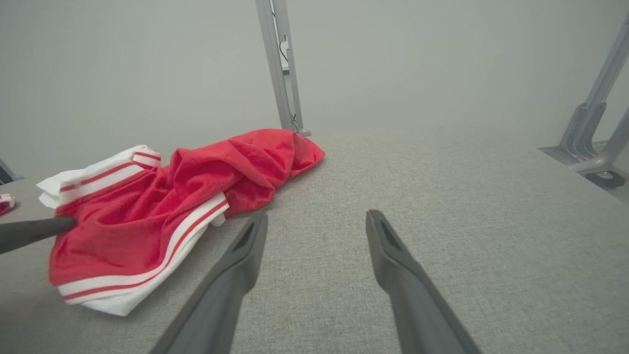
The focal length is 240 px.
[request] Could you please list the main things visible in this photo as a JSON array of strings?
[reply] ["red and white fabric item", "grey textured surface", "two dark gripper fingers", "dark pointed object at the left edge", "metal posts", "plain pale wall"]
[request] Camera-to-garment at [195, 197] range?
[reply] roughly 21.0 cm
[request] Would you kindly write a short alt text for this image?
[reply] A crumpled red fabric item with white striped trim lies on a grey surface near an open gripper.
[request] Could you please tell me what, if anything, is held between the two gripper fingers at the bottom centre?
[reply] Nothing
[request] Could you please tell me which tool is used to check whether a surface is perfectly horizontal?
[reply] A spirit level
